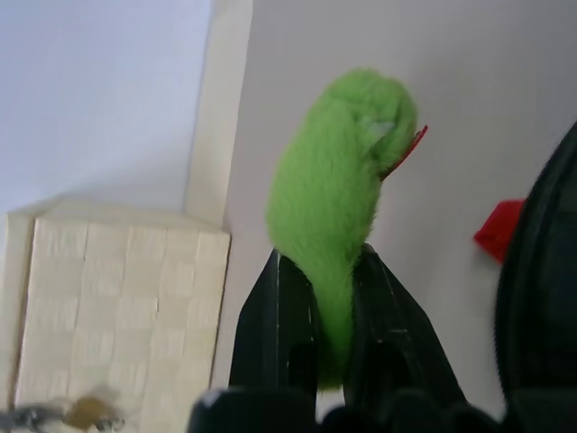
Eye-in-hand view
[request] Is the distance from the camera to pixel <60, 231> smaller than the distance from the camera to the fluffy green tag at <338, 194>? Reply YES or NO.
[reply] NO
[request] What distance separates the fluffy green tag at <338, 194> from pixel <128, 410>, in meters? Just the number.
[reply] 0.338
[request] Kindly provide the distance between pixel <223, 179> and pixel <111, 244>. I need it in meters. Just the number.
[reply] 0.141
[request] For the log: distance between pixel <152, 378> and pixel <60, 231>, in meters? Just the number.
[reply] 0.153
